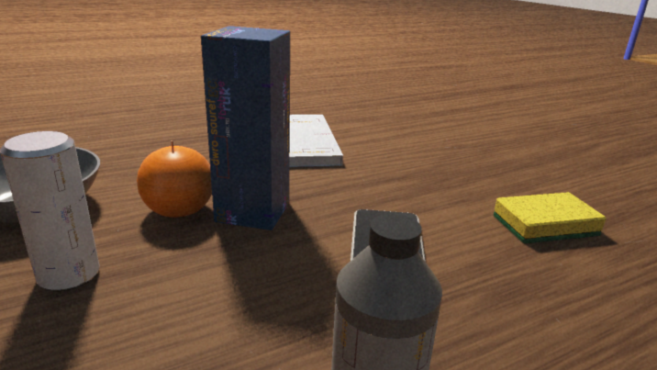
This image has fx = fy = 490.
* **depth of the box at pixel (248, 123):** 49.2 cm
* **sensor-to-sponge at pixel (548, 218) distance:** 54.3 cm
* **Euclidean distance point (19, 235) to the sponge at pixel (548, 218):** 57.0 cm
* **point (88, 171) distance from viewpoint:** 59.7 cm
* **the bottle at pixel (384, 327) range from camera:** 27.8 cm
* **the can at pixel (51, 208) depth value:** 39.6 cm
* **estimated depth of point (223, 75):** 47.7 cm
